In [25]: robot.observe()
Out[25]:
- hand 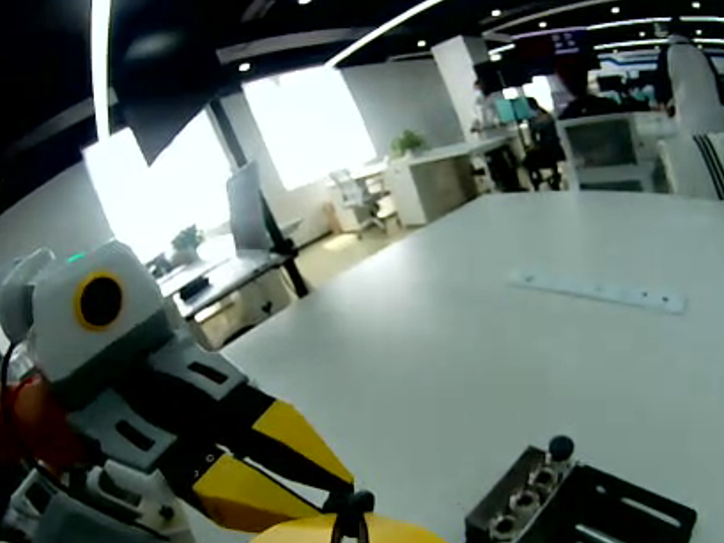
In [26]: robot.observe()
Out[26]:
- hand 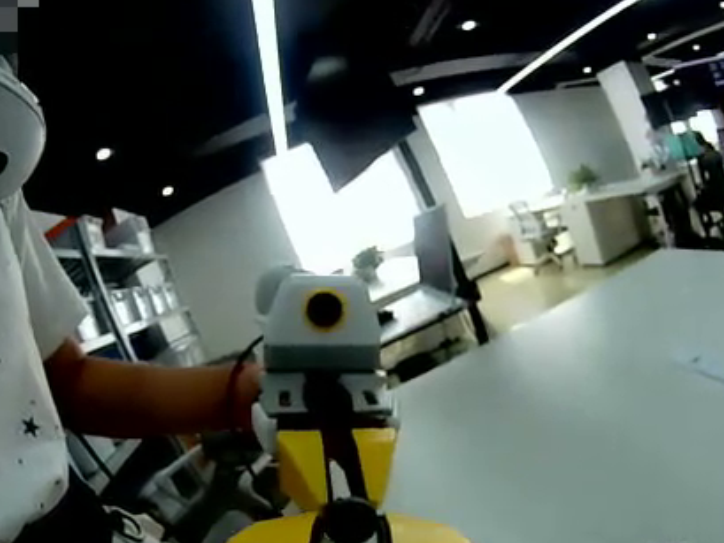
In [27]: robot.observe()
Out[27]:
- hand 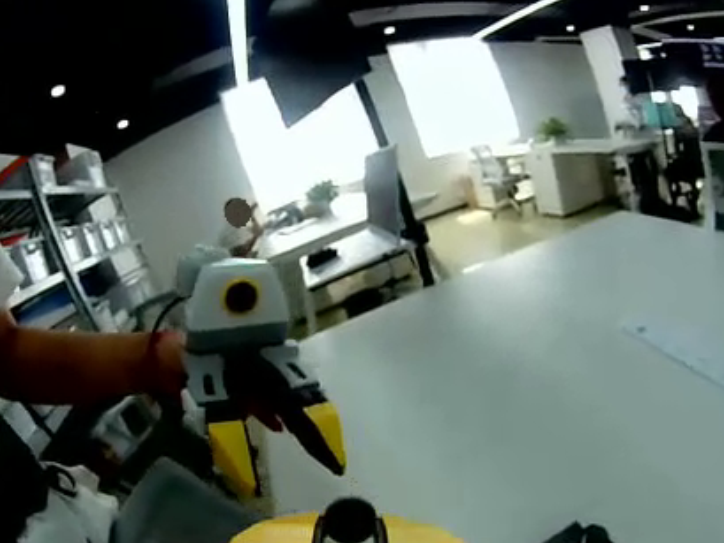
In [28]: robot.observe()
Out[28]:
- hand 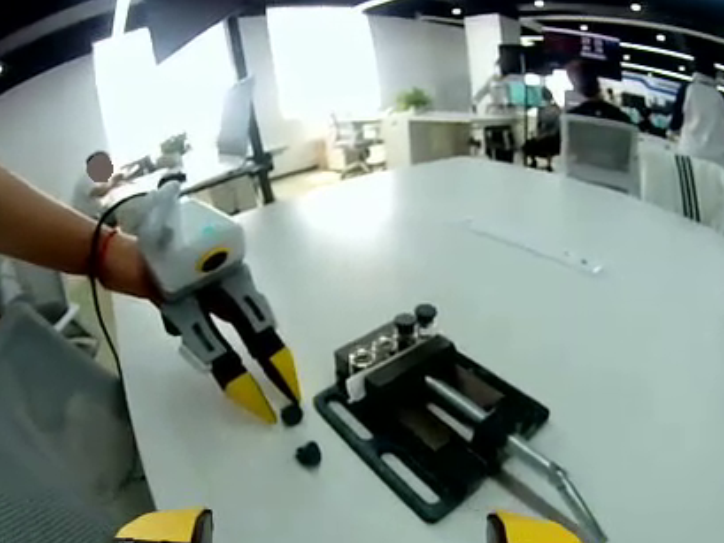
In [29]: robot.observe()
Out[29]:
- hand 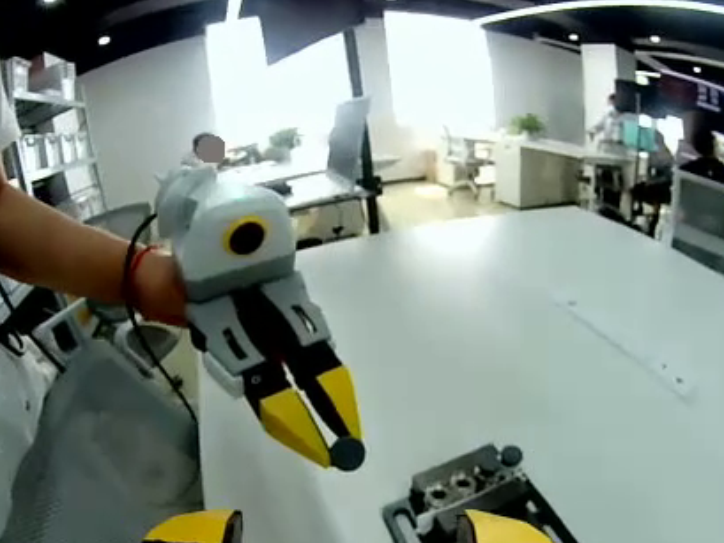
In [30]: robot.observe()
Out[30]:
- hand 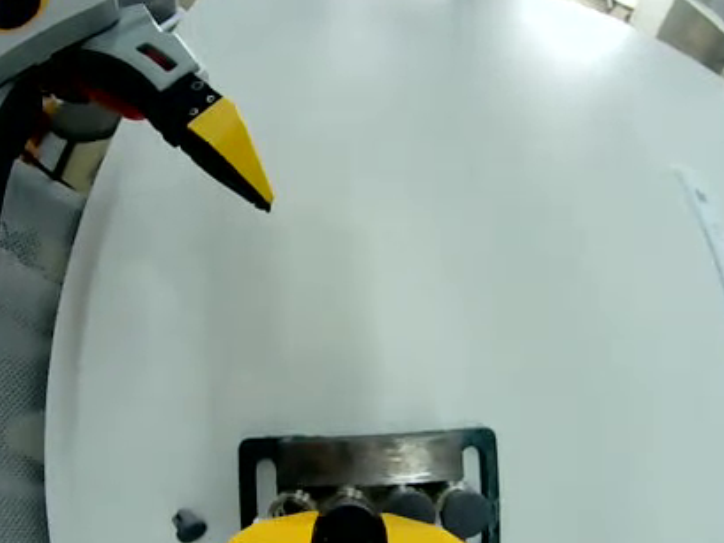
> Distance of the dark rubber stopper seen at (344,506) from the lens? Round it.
0.1 m
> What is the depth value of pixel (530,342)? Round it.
0.2 m
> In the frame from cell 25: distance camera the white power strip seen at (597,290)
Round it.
0.5 m
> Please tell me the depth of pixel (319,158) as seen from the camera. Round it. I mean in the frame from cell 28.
5.0 m
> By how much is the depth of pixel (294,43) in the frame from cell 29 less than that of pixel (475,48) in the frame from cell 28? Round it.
4.0 m
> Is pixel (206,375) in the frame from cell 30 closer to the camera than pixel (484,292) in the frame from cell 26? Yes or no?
yes
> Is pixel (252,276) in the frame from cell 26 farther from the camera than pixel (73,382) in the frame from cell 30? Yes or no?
yes
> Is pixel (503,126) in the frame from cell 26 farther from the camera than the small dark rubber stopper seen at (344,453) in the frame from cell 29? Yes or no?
yes
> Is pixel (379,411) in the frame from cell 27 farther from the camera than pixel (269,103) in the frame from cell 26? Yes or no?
no
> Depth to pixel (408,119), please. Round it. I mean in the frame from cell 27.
4.5 m
